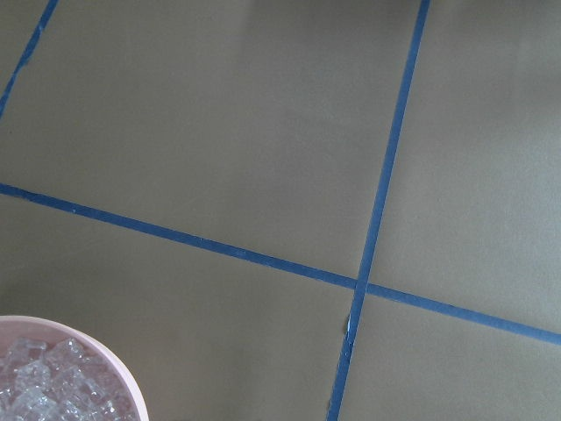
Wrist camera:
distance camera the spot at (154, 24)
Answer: 17.6 inches
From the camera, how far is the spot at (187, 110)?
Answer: 16.7 inches
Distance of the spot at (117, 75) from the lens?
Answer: 17.0 inches
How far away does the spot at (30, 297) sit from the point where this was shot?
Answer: 14.8 inches
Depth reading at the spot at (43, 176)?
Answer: 15.8 inches
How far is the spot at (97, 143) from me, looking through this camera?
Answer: 16.2 inches
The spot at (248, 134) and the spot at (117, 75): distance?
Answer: 6.1 inches
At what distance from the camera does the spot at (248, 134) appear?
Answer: 16.6 inches
